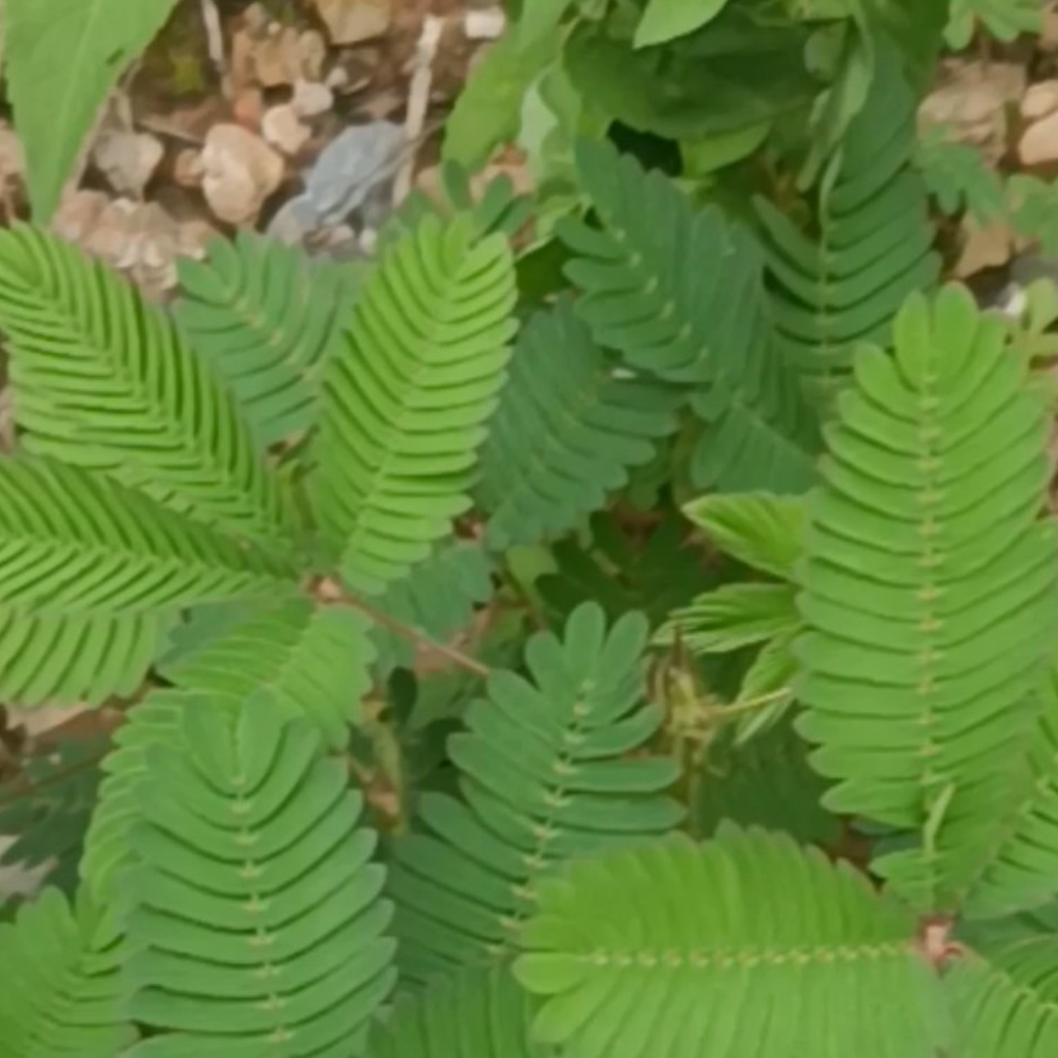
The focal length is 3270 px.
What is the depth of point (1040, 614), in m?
0.183
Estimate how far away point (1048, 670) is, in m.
0.185
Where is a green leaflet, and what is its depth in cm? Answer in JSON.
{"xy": [931, 571], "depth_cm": 18.1}
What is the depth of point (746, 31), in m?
0.229
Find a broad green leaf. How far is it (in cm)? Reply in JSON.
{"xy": [79, 25], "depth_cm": 24.2}
